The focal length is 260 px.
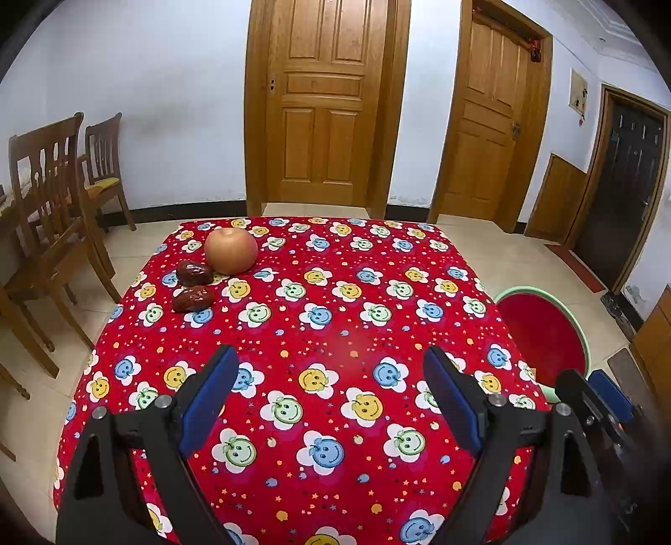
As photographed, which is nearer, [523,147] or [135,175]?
[135,175]

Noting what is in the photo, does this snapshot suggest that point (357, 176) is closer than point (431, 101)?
No

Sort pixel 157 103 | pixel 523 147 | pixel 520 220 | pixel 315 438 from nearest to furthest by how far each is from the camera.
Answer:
pixel 315 438 < pixel 157 103 < pixel 523 147 < pixel 520 220

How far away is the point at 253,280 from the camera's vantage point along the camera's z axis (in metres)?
0.335

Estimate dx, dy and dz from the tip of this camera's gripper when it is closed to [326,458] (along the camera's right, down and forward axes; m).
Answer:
(-0.004, 0.111, 0.041)

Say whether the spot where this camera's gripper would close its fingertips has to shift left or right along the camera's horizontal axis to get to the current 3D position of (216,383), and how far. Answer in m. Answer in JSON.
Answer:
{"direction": "left", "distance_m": 0.045}

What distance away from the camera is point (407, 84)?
1226mm

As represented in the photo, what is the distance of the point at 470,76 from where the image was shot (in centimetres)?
129.6

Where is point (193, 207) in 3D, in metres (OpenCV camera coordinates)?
(-1.007, -0.508, 1.622)

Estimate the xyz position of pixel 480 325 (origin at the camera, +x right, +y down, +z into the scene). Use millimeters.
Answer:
(196, 64, 298)

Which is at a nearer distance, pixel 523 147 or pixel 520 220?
pixel 523 147

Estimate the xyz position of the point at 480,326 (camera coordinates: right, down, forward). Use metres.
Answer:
(0.194, 0.065, 0.296)

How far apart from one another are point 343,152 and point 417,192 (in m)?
0.602

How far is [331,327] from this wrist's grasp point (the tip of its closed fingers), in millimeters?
161

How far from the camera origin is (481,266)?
1.491 m

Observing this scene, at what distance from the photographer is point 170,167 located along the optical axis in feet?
4.596

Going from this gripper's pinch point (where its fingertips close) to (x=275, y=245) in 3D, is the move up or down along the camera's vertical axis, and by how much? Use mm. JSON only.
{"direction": "up", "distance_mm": 86}

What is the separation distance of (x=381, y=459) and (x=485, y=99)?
2.315 meters

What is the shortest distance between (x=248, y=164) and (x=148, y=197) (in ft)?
2.744

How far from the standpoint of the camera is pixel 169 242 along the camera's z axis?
1.344ft

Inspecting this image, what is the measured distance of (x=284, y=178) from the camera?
181.5 cm

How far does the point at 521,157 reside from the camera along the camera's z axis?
1.625 metres

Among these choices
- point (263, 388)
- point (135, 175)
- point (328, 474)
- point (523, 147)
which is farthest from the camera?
point (523, 147)

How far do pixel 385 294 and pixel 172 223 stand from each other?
6.037ft

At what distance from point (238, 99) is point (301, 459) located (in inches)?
66.90

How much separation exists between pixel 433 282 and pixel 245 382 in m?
0.286

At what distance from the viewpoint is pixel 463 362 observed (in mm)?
256
